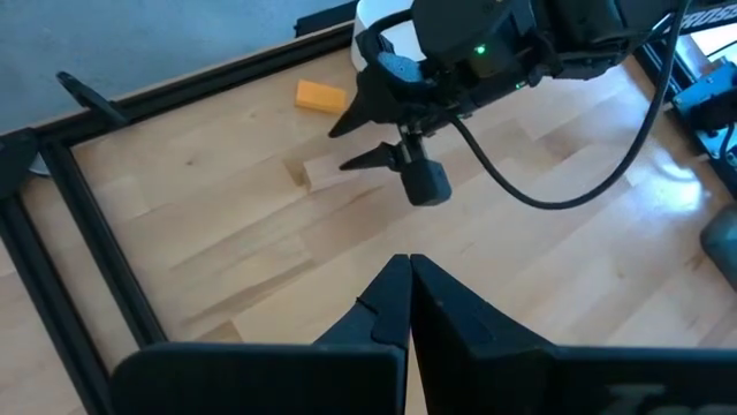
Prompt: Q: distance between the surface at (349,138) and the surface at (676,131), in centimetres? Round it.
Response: about 61 cm

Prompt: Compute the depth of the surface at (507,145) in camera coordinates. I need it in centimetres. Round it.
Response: about 55 cm

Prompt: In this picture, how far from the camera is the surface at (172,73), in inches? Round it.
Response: about 51 in

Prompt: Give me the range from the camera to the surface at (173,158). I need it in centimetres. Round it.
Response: about 42 cm

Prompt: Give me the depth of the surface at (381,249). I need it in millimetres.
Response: about 454 mm

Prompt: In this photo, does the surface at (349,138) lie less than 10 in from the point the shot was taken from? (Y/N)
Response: N

